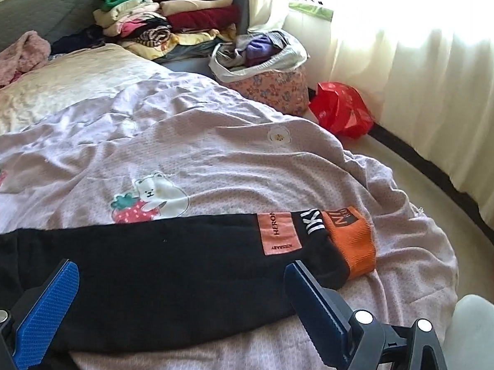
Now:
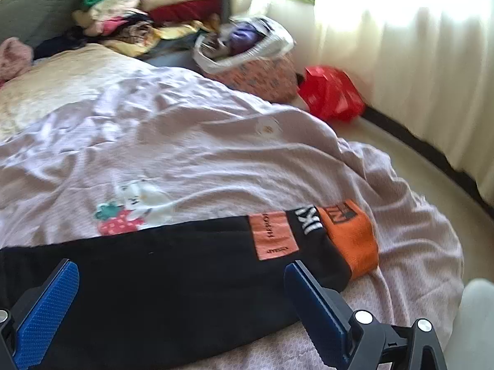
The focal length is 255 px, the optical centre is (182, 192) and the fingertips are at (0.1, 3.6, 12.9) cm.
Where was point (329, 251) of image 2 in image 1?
[330, 250]
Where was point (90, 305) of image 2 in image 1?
[102, 286]
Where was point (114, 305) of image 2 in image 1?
[126, 287]
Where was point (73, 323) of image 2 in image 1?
[83, 302]
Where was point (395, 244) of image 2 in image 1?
[392, 250]
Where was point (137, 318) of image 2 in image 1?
[147, 300]
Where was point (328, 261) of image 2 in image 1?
[328, 260]
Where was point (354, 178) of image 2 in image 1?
[357, 187]
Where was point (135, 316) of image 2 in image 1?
[146, 297]
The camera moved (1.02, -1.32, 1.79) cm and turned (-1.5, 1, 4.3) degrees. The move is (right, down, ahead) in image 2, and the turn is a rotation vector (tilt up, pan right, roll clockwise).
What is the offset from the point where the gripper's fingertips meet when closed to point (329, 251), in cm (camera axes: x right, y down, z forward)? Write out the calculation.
Match in image 1: (330, 250)
Lens distortion: too large to triangulate
Depth ≈ 19.6 cm
Right of the camera ≈ 13.2 cm
Down from the camera ≈ 5.3 cm
From the fingertips = (right, down, depth) − fingertips = (13.2, 5.3, 19.6) − (0.1, 3.6, 12.9) = (13.1, 1.7, 6.7) cm
Between the fingers? no
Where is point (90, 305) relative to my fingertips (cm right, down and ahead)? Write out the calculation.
Match in image 1: (102, 286)
Lens distortion: too large to triangulate
Depth ≈ 19.7 cm
Right of the camera ≈ -8.0 cm
Down from the camera ≈ 9.9 cm
From the fingertips = (right, down, depth) − fingertips = (-8.0, 9.9, 19.7) − (0.1, 3.6, 12.9) = (-8.1, 6.3, 6.8) cm
Between the fingers? no
